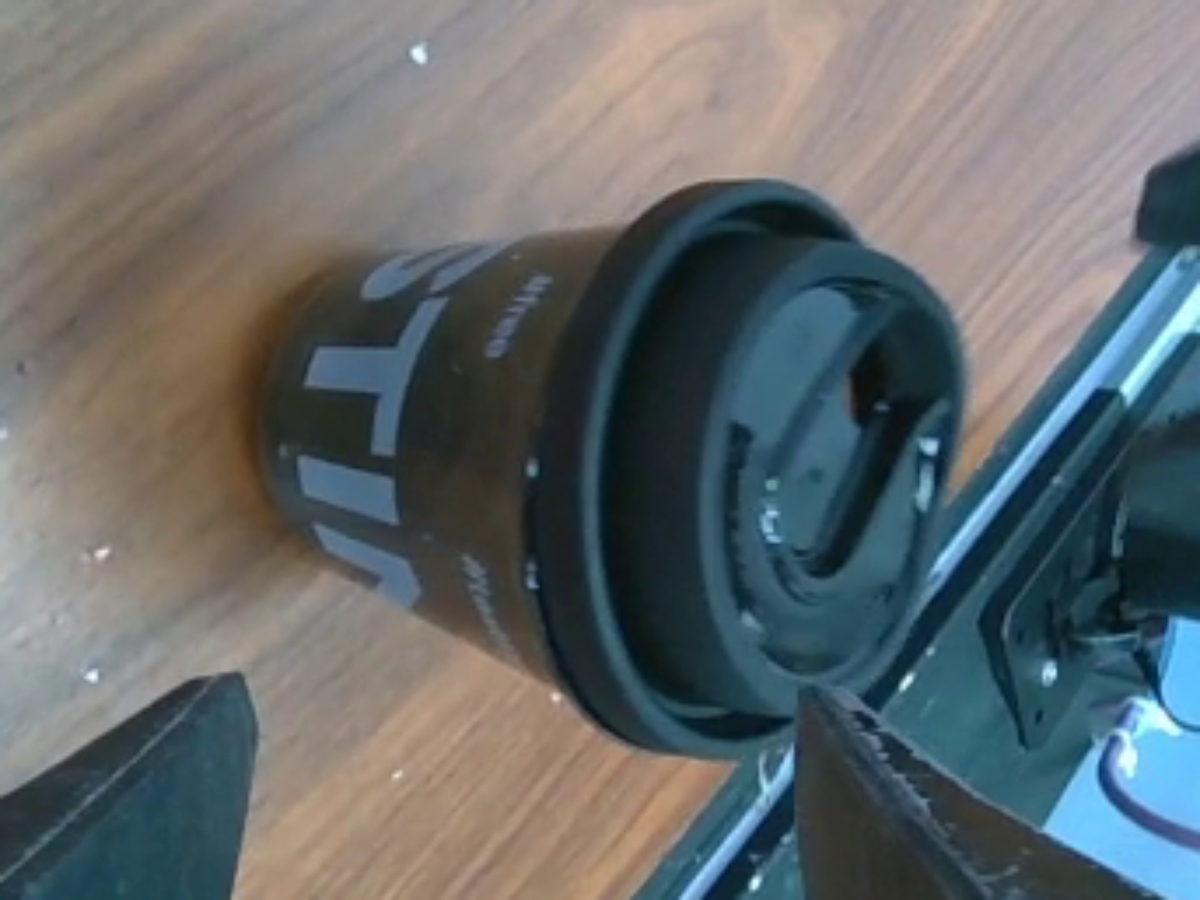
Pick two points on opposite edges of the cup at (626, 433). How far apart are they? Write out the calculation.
True size ≈ 8.3 cm
Edge pixels: (494, 653), (778, 183)
Apparent size = √((778 - 494)² + (653 - 183)²) = 549 px
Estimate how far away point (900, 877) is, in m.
0.100
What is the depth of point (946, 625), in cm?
46.7
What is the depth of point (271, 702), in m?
0.273
